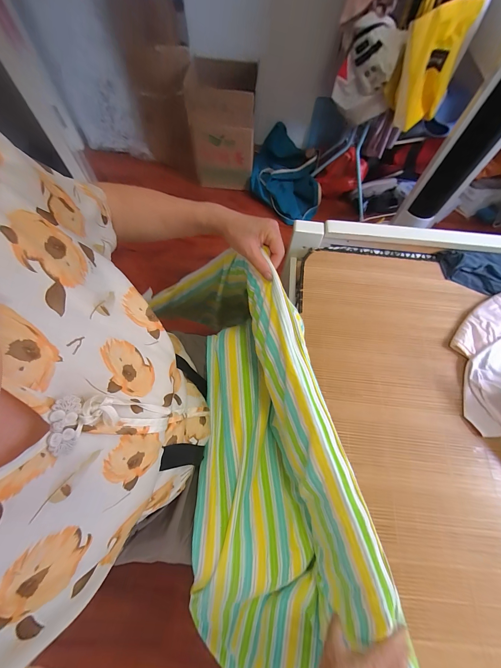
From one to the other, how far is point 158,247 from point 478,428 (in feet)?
4.364

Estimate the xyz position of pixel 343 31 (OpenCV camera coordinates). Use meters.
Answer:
(0.360, -1.164, 0.973)

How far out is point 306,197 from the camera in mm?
1459

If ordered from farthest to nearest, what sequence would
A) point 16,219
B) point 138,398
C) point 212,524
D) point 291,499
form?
point 291,499, point 212,524, point 138,398, point 16,219

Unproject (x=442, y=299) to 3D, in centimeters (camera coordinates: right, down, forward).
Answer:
(59.4, -10.6, 78.3)

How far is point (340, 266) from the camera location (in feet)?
2.657

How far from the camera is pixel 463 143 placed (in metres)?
0.916

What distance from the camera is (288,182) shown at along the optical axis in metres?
1.431

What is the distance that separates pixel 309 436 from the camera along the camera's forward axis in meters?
0.372

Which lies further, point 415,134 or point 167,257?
point 415,134

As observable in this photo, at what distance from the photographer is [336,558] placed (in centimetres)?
38.4

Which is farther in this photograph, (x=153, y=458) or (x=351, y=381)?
(x=351, y=381)

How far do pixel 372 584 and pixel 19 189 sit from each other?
0.593m

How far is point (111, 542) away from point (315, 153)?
182.6 cm

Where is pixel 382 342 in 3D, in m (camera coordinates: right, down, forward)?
(0.379, 0.025, 0.726)

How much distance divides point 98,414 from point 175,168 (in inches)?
71.40

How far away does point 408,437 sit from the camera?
2.069ft

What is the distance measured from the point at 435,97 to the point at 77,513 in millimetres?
1656

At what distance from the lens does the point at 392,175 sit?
4.562 feet

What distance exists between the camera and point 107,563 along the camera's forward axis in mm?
267

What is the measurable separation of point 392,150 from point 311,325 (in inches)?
52.41

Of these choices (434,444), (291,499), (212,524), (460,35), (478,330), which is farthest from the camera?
(460,35)

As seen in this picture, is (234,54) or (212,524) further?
(234,54)
